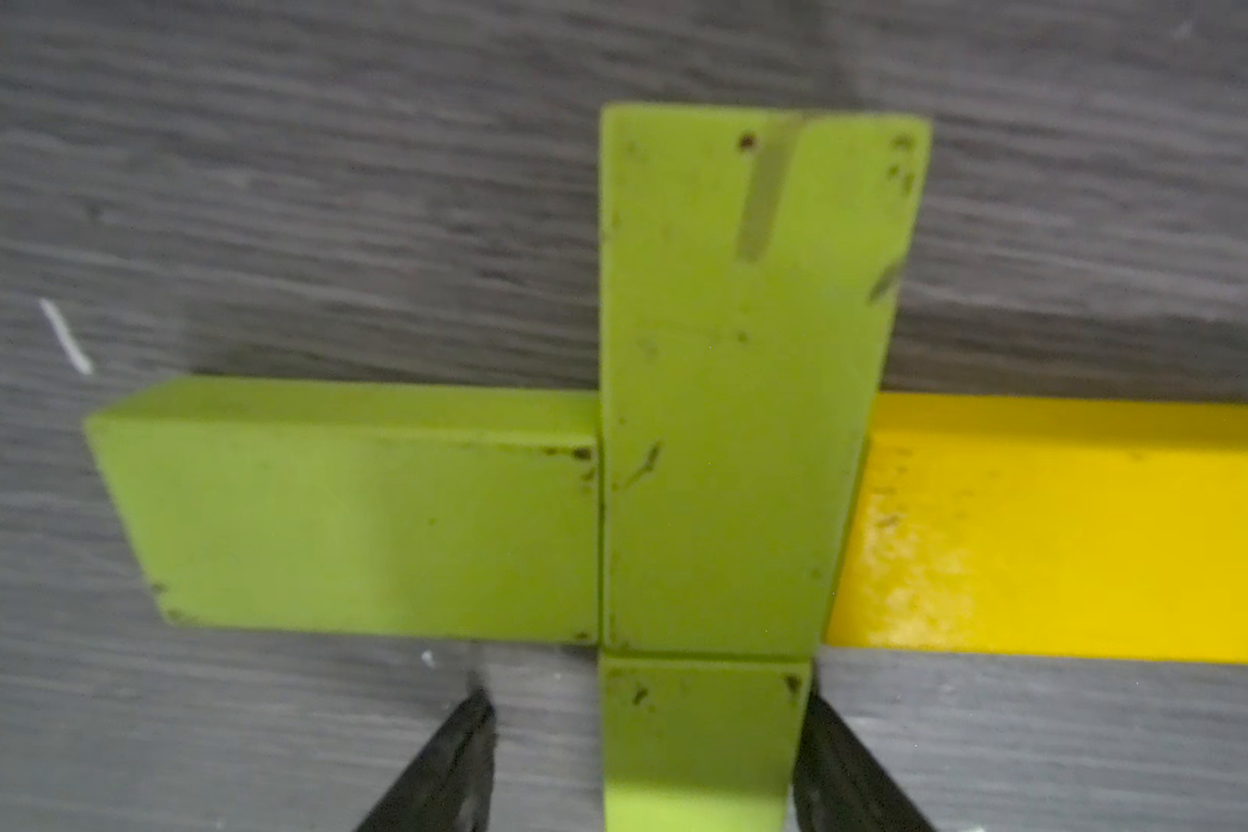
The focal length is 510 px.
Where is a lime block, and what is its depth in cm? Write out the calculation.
Pixel: (699, 779)
Endpoints: (605, 785), (789, 792)
Apparent size = sqrt((789 - 605)**2 + (792 - 785)**2) = 184 px
Physical size ~ 2.8 cm
Distance = focal length * physical size / apparent size = 510 * 2.8 / 184 = 7.8 cm
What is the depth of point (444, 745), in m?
0.081
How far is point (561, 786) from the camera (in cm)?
10.2
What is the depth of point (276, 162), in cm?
6.0
